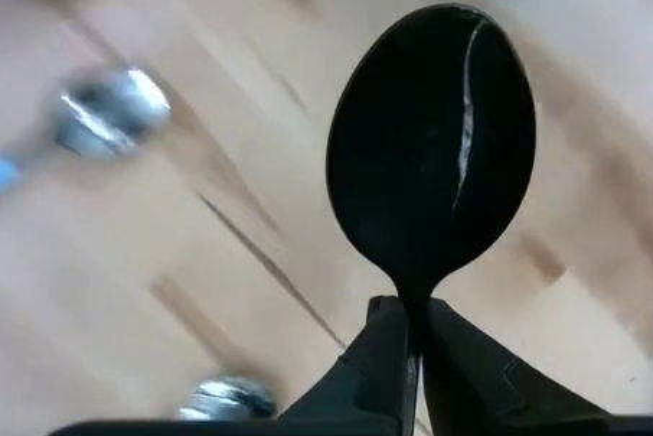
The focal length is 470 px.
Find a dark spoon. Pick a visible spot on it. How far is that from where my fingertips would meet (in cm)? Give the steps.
Where the fingertips would meet: pixel (423, 322), depth ≈ 10.9 cm
Dark spoon: pixel (430, 152), depth ≈ 9.3 cm
Ahead = object depth - fingertip depth = 9.3 - 10.9 = -1.6 cm
Right of the fingertips ≈ 0.0 cm
Down from the fingertips ≈ -3.6 cm
Distance = sqrt(ahead^2 + right^2 + down^2) = sqrt((-1.6)^2 + 0.0^2 + (-3.6)^2) = 3.9 cm
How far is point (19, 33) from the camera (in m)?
0.186
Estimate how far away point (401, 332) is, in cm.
8.6
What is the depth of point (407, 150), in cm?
9.3
